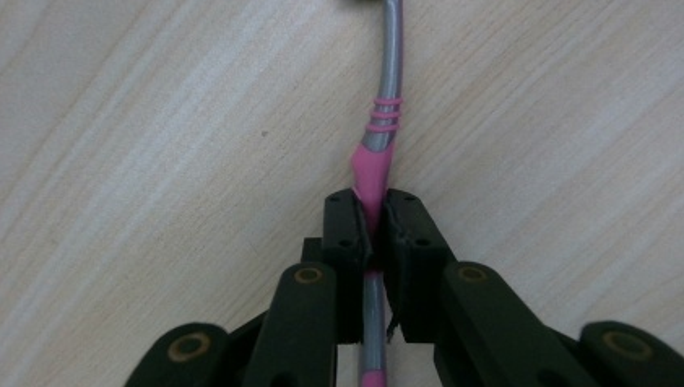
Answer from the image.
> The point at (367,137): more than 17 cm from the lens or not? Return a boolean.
False
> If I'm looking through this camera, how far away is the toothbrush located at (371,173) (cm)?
Roughly 8.6 cm.
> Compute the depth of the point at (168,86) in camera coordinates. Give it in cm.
Its depth is about 10.1 cm.
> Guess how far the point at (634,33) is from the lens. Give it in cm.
About 9.9 cm.
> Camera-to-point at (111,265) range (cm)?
I'd say 11.3 cm.
